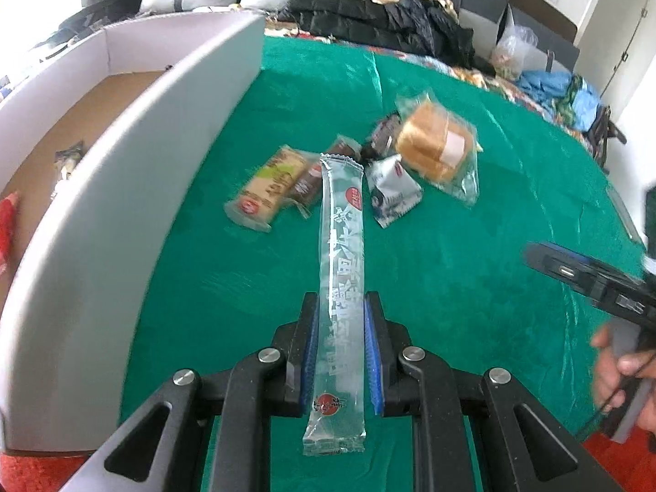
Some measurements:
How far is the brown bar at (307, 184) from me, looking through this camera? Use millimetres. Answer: ~227 mm
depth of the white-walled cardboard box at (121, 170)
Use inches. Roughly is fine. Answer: ~5 in
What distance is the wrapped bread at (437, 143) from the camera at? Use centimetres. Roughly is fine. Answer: ~26 cm
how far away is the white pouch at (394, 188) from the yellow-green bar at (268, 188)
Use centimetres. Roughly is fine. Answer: ~10 cm
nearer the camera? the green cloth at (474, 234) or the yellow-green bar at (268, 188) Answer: the yellow-green bar
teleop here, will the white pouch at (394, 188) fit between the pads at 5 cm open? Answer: yep
